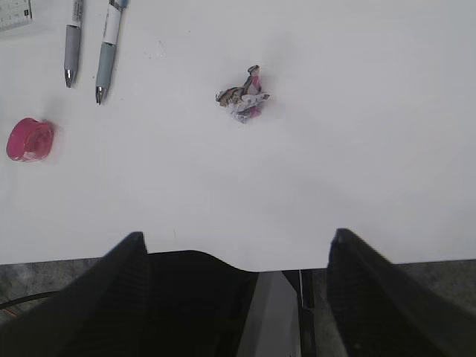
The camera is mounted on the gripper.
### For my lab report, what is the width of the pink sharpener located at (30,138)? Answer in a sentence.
A grasp on the pink sharpener located at (30,138) requires a jaw opening of about 3.8 centimeters.

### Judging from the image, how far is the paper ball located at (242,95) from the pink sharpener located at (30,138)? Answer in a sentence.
Measured point to point, the paper ball located at (242,95) and the pink sharpener located at (30,138) are 20.3 centimeters apart.

